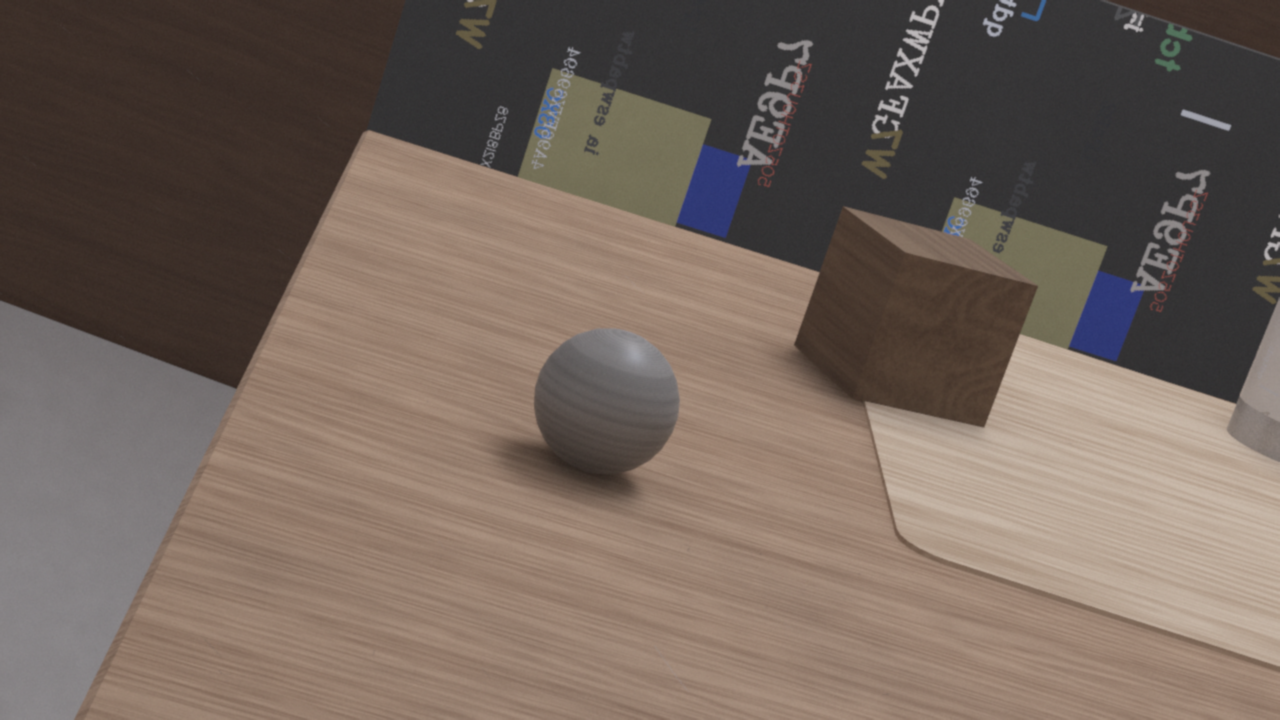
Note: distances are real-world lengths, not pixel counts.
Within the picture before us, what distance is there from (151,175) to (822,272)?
108.86 inches

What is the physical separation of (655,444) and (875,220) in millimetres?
234

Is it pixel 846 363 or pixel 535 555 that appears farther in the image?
pixel 846 363

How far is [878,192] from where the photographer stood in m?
1.382

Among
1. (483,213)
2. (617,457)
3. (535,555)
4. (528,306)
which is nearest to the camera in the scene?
(535,555)

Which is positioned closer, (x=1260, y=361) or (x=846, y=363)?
(x=846, y=363)

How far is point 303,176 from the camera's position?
3.464m

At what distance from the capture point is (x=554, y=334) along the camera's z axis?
784 mm

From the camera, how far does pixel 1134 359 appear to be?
1412 millimetres

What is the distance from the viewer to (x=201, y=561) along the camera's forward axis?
1.674 ft

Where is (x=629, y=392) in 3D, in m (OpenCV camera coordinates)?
(-0.003, 0.009, 0.635)

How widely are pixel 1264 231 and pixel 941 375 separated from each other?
624 millimetres

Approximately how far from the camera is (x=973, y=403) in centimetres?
84.0

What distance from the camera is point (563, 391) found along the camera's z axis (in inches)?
25.09

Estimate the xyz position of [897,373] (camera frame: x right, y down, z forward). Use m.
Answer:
(0.089, 0.005, 0.826)

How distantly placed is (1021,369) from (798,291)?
0.311ft

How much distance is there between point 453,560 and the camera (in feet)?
1.834
